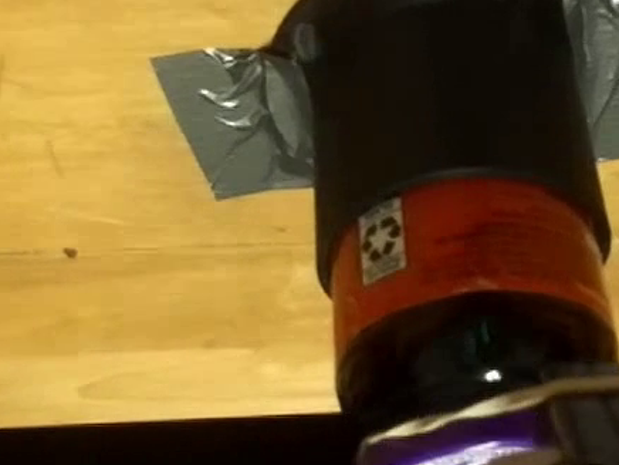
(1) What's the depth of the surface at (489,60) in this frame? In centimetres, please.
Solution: 26.8 centimetres
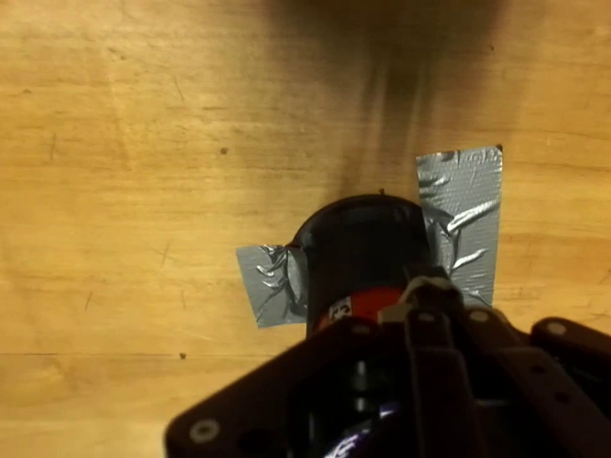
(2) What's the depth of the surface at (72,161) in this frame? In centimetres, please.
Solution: 27.1 centimetres
